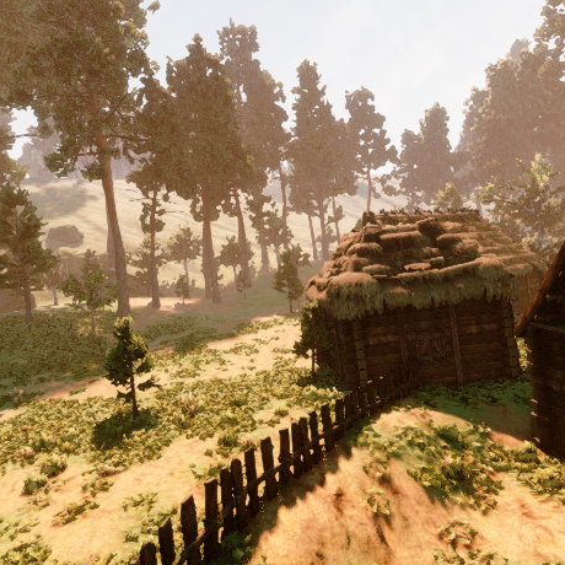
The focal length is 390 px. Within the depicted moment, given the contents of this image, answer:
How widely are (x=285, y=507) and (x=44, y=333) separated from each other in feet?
91.7

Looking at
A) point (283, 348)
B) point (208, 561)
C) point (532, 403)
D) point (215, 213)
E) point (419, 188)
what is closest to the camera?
point (208, 561)

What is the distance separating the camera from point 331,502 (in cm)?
866

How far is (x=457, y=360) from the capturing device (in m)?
15.9

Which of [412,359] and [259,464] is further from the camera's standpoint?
[412,359]

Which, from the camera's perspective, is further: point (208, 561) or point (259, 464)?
point (259, 464)

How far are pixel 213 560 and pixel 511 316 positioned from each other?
14120mm

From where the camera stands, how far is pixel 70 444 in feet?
38.6

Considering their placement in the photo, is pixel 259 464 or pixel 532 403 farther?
pixel 532 403

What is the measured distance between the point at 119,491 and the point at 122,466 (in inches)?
54.7

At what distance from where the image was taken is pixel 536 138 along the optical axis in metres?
77.0

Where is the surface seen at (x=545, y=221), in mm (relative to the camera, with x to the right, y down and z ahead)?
(28229, -6740, 46170)

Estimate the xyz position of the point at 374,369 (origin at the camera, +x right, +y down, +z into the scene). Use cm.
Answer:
(337, 326, 1558)

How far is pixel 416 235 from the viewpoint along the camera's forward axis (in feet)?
54.7

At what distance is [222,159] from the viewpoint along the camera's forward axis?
141 ft

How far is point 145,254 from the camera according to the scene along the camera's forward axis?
4820 cm

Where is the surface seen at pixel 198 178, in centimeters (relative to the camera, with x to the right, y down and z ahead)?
(-948, -1155, 4236)

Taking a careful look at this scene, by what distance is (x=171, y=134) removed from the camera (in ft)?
128

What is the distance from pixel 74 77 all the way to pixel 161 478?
3313cm

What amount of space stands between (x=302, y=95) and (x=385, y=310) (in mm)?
57437

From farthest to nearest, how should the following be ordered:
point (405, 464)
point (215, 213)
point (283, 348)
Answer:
point (215, 213) > point (283, 348) > point (405, 464)

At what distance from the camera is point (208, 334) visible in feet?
92.9

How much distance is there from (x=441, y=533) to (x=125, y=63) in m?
40.3
